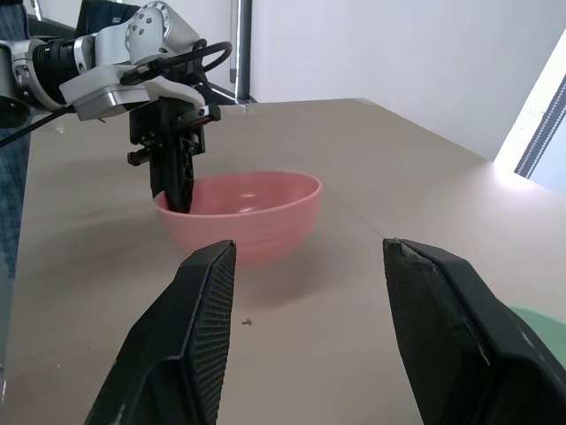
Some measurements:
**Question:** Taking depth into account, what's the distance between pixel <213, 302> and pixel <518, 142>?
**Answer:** 90 cm

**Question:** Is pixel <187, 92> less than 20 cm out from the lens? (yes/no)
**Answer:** no

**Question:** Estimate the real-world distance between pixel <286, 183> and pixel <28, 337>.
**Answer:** 26 cm

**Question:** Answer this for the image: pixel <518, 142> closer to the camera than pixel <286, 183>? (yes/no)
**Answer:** no

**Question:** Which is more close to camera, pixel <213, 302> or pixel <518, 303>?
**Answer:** pixel <213, 302>

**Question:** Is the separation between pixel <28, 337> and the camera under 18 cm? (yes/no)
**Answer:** no

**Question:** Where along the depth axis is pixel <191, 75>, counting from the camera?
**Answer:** 33 cm

